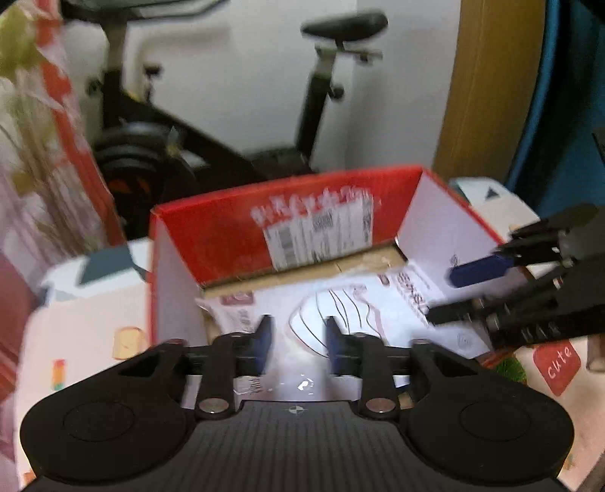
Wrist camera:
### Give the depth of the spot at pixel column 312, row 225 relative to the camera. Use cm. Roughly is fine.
31

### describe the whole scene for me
An open red box with a white inside sits on a patterned surface, holding a white plastic packet with printing on it. A black gripper is in the foreground and another black robotic arm or gripper reaches in from the right. Behind it are an exercise bike, a pale wall, a brown wooden panel and some blue fabric.

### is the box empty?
No, there's a white printed packet in it

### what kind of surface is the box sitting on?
A table with a printed, patterned cover

